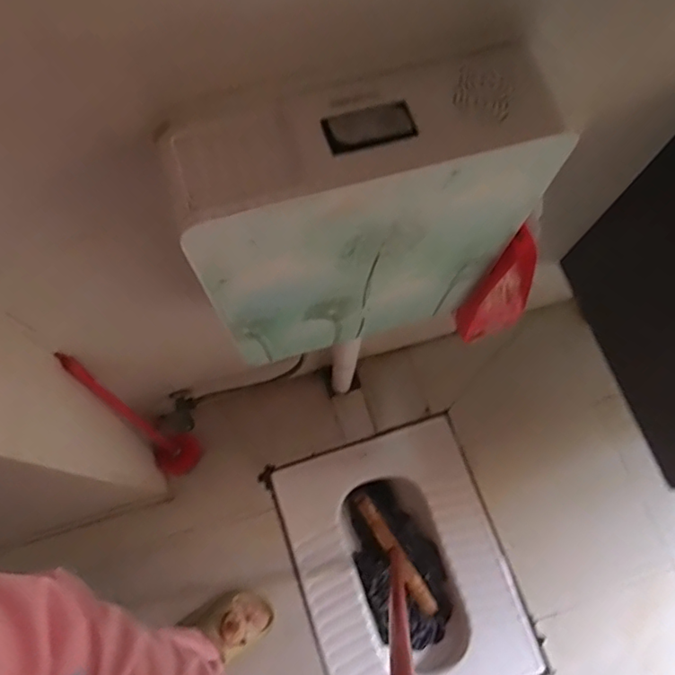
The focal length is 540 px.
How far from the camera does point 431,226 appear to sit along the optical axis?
1.859 feet

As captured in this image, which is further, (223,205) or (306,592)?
(306,592)

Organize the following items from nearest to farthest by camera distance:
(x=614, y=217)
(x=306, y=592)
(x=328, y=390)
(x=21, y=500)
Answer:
(x=21, y=500), (x=614, y=217), (x=306, y=592), (x=328, y=390)

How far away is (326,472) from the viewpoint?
1.281 m

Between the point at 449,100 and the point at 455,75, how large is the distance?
23 mm

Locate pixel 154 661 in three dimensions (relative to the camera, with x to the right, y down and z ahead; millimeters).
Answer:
(-107, 189, 316)

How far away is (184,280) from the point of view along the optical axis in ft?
2.720

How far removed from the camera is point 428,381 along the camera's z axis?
4.381ft

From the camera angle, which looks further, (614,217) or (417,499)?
(417,499)

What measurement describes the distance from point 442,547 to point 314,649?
35.0 centimetres

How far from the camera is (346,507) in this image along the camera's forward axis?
132.9 cm

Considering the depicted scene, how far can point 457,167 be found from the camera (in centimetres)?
47.3

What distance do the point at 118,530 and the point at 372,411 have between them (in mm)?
644

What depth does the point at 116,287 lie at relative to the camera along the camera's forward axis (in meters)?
0.759

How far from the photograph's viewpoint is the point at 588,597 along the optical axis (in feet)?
3.924

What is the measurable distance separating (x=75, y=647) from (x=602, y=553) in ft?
4.038

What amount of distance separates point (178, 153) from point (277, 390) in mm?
873

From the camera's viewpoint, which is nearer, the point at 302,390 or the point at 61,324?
the point at 61,324

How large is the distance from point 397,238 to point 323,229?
10.4 cm

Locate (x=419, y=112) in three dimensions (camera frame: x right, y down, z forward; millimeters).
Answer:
(74, -202, 485)

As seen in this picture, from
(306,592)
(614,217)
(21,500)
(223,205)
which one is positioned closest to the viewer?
(223,205)

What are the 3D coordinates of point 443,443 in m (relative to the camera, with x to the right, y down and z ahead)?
(0.259, 0.259, 1.314)

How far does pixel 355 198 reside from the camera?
0.467m
